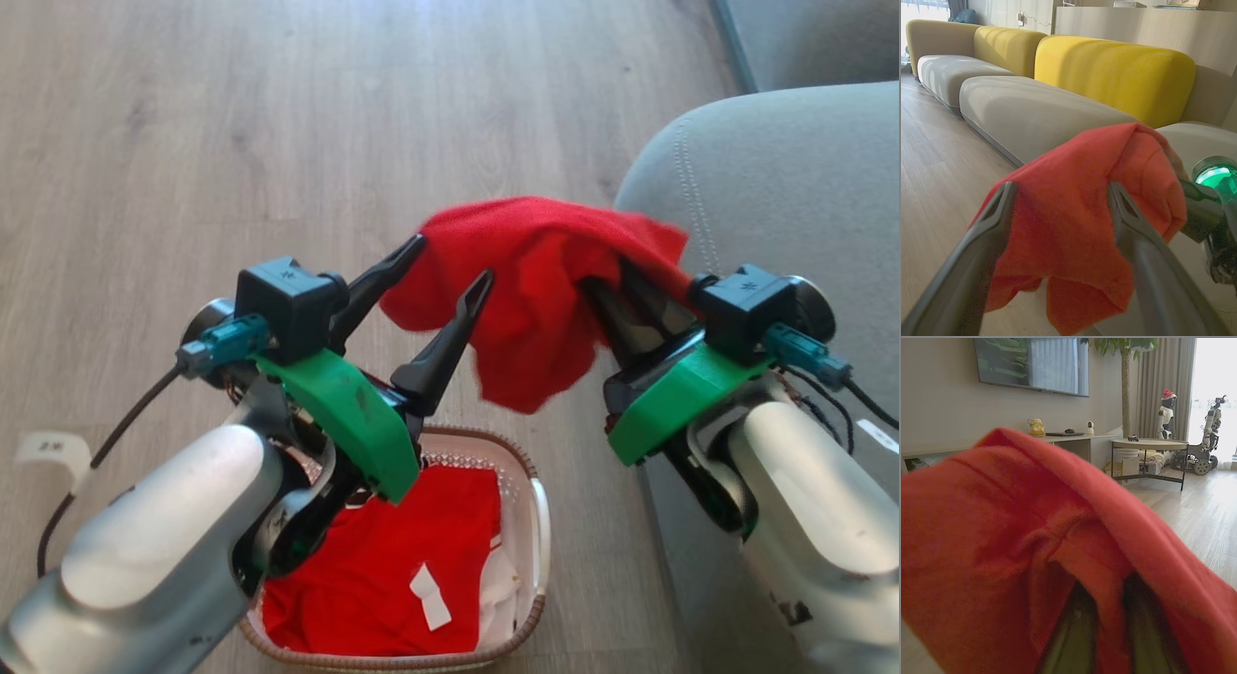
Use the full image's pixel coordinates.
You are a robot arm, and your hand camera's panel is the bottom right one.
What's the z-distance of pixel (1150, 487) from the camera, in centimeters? Roughly 230.9 centimeters from the viewpoint.
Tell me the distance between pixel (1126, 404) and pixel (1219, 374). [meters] Just about 1.574 meters.
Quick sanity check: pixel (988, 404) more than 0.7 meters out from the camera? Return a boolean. True
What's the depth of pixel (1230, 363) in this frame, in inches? It's 111.9 inches away.
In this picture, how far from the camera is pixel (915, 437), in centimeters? Close to 154.1 centimeters.
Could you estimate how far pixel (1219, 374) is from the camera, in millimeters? The depth is 2958 millimeters.
